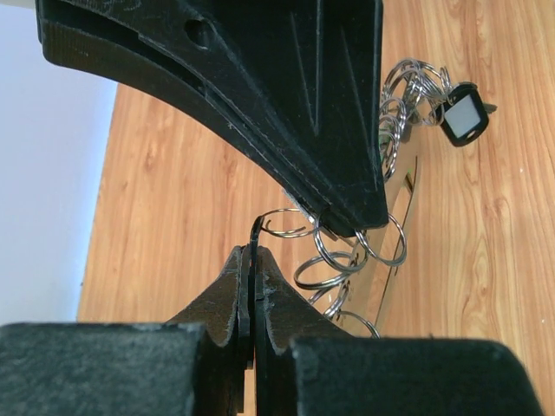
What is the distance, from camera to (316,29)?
0.115 m

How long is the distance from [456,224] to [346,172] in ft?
0.833

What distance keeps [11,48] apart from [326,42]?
2.400 feet

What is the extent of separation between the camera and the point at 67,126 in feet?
2.264

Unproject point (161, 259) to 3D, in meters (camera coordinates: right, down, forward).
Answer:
(-0.172, 0.076, 0.544)

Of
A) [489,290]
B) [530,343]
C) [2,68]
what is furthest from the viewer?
[2,68]

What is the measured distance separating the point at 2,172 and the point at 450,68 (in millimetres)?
667

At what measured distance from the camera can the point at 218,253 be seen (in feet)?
1.588

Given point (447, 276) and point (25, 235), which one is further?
point (25, 235)

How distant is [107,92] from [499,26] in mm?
701

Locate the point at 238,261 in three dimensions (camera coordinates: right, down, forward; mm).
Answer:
(-13, 18, 124)

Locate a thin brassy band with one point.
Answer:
(376,270)

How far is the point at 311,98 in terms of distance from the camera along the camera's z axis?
114mm

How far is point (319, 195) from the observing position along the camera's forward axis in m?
0.121

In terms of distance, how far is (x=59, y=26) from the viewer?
10.2cm

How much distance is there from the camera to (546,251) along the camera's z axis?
293 mm

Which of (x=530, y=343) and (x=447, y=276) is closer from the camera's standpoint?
(x=530, y=343)

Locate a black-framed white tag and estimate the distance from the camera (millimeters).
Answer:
(462, 117), 181 millimeters

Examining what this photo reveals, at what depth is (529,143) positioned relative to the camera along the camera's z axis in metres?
0.318
